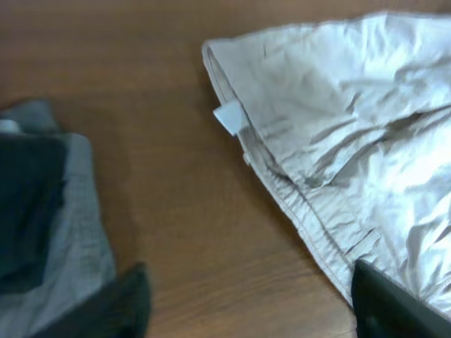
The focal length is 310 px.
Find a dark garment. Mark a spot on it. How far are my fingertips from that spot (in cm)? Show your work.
Where the fingertips would meet: pixel (249, 277), depth ≈ 9.5 cm
Dark garment: pixel (8, 165), depth ≈ 24.9 cm
Forward = object depth - fingertip depth = 24.9 - 9.5 = 15.4 cm
Right of the fingertips ≈ -20.0 cm
Down from the fingertips ≈ -3.7 cm
Distance = √(forward² + right² + down²) = √(15.4² + (-20.0)² + (-3.7)²) = 25.5 cm
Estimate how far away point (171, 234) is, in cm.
33.6
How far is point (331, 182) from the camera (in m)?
0.371
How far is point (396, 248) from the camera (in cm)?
38.1
